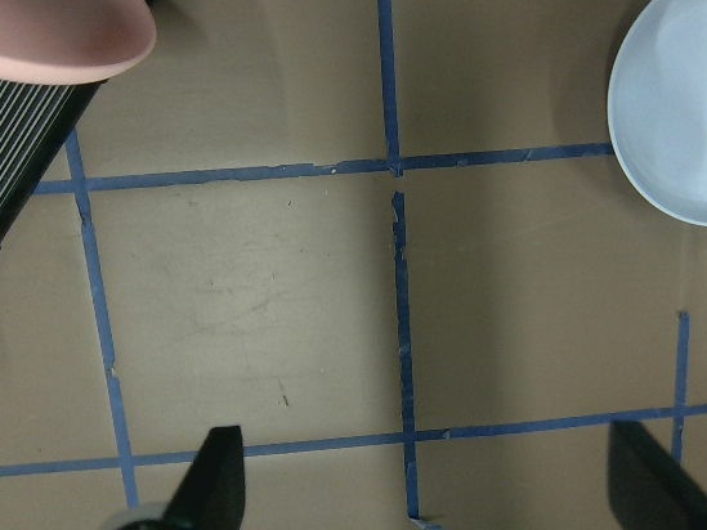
can u tell if the plate at (x=684, y=86) is left or right of gripper Right
Forward distance along the gripper's pointing direction, fingertips to the plate at (x=684, y=86) in inches? Approx. 12.7 in
